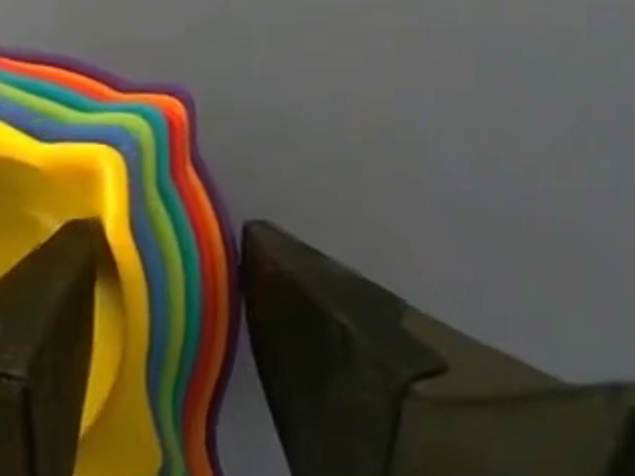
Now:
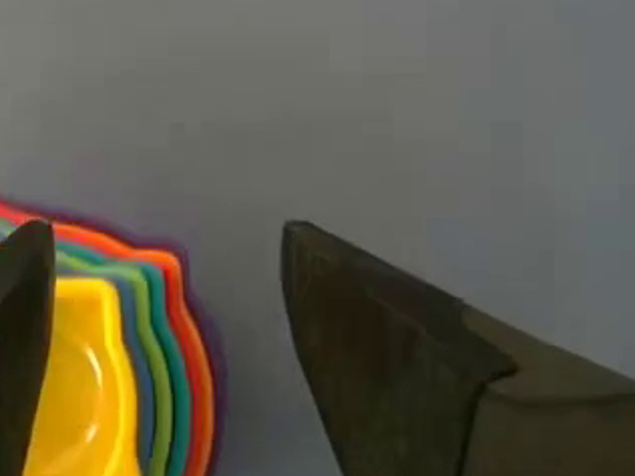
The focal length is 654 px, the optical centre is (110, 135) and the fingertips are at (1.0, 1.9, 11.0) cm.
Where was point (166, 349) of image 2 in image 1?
[175, 218]
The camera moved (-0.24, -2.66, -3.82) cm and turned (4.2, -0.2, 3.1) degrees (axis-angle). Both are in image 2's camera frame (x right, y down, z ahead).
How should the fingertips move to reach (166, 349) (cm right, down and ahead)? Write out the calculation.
Match in image 1: (175, 218)
Lens distortion: small
Corrected for the turn = (175, 218) rotated by (-4.2, 0.2, -3.1) degrees = (184, 264)
Parallax in y = 264 - 349 = -85 px
Pixels from centre = 264 - 135 = 129 px
Depth = (focal length * move down - pixels from centre * move ahead) / parallax = (654 * (-2.66) - 129 * (-3.82)) / (-85) = (-1739.64 - (-492.78)) / (-85) = -1246.86 / (-85) = 14.7 cm
Right of the camera = (x - centre x) * depth / focal length = (166 - 110) * 14.7 / 654 = 1.3 cm
Down from the camera = (y - centre y) * depth / focal length = (349 - 135) * 14.7 / 654 = 4.8 cm
From the fingertips = (right, down, depth) - fingertips = (1.3, 4.8, 14.7) - (1.0, 1.9, 11.0) = (0.3, 2.9, 3.7) cm
If I closed now, would that point be between the fingertips? no
